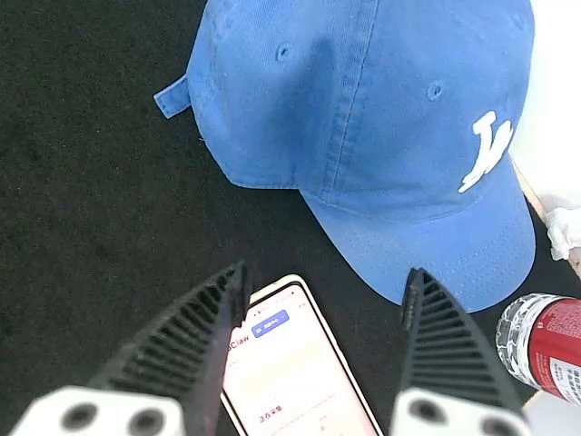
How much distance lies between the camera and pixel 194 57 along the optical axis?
0.22m

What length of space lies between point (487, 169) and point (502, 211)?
0.185ft

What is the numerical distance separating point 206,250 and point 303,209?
6.3cm

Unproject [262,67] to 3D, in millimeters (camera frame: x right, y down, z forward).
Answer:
(-10, -62, 177)

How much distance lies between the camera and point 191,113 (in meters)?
0.24

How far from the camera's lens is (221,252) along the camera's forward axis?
0.24m

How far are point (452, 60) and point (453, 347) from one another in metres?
0.12

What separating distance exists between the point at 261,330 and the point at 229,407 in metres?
0.05

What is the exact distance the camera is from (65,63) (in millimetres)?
233

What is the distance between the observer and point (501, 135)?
0.20 m

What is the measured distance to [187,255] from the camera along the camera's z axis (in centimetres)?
23.9

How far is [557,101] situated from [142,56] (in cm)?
29.0

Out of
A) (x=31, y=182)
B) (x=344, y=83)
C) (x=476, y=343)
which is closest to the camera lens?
(x=476, y=343)

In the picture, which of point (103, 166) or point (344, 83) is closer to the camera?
point (344, 83)

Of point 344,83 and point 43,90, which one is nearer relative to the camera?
point 344,83

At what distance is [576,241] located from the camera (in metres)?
0.28

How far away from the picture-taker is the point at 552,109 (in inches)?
11.90

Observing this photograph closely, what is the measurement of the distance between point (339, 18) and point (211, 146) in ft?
0.30

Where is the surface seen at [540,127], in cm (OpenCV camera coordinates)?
(18.5, -6.2, 30.0)

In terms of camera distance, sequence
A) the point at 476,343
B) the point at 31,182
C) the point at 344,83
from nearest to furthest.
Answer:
the point at 476,343, the point at 344,83, the point at 31,182

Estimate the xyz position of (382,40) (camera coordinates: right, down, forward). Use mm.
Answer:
(37, -66, 159)

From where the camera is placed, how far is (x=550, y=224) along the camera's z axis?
11.36 inches

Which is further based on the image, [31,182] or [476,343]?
[31,182]
